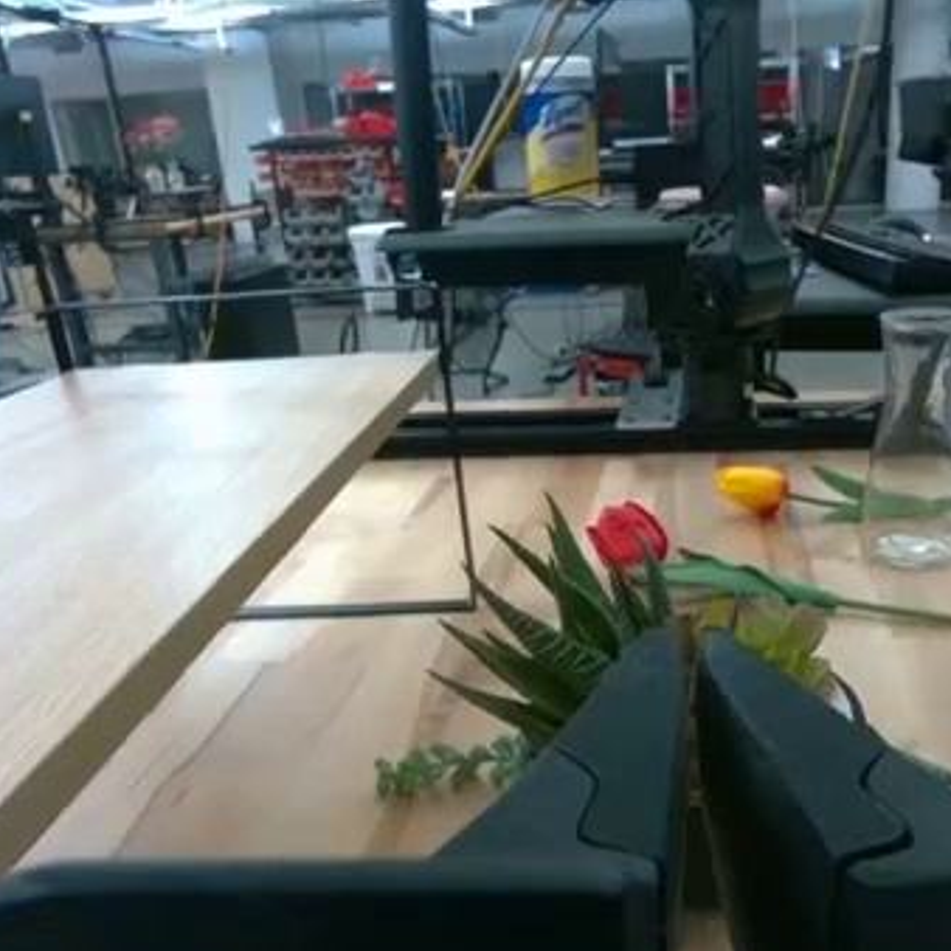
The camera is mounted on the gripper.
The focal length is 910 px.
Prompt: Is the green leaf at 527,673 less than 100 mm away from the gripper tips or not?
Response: nope

